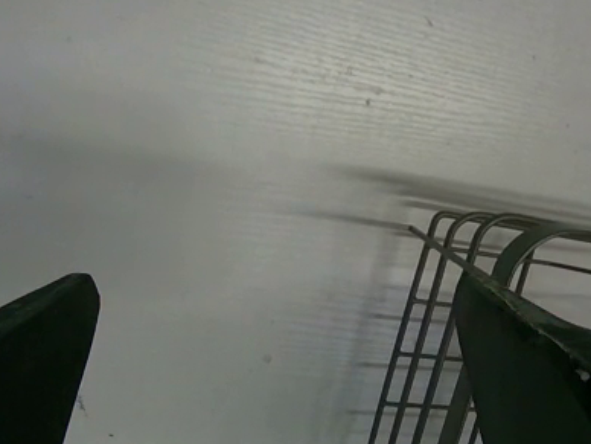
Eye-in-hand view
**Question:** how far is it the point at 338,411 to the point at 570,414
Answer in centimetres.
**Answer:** 25.8cm or so.

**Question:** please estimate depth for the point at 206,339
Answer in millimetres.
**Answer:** That's 302mm.

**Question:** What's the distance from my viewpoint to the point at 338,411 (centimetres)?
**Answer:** The point at 338,411 sits about 33.3cm away.

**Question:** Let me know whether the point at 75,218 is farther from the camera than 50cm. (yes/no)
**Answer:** no

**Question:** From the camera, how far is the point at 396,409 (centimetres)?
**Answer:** Looks like 34.1cm.

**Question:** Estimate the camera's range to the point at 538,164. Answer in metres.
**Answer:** 0.324m or so.

